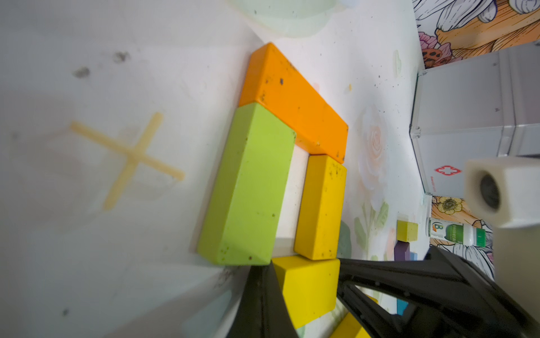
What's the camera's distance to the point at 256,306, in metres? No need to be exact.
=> 0.07 metres
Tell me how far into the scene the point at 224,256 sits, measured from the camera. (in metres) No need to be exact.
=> 0.07 metres
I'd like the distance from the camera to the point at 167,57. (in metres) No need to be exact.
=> 0.07 metres
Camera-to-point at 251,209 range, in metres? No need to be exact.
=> 0.08 metres
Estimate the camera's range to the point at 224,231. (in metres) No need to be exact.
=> 0.07 metres
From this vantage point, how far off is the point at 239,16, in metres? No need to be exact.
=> 0.09 metres
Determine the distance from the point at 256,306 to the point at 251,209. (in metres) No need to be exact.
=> 0.03 metres
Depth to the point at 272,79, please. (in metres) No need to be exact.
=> 0.08 metres
